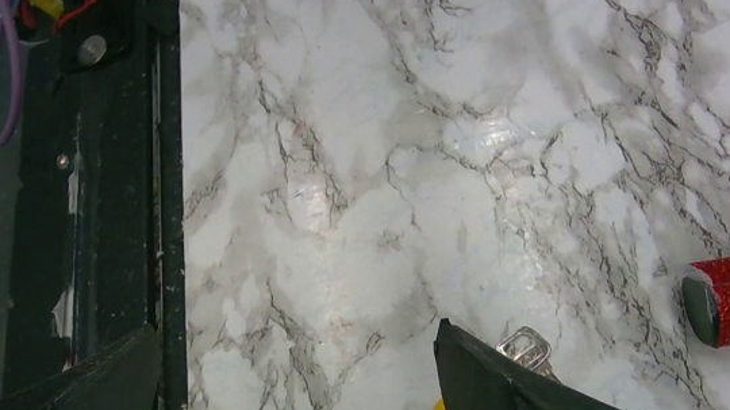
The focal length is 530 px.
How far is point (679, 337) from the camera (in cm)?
25.5
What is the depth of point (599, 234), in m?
0.28
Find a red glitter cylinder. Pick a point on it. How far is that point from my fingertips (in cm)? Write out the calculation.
Where the fingertips would meet: pixel (295, 339), depth: about 14.9 cm
Red glitter cylinder: pixel (714, 283), depth: about 22.4 cm
Forward = object depth - fingertip depth = 22.4 - 14.9 = 7.5 cm
Right of the fingertips: about 17.6 cm
Down from the fingertips: about -1.4 cm
Distance = sqrt(forward^2 + right^2 + down^2) = sqrt(7.5^2 + 17.6^2 + (-1.4)^2) = 19.2 cm
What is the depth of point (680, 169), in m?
0.28
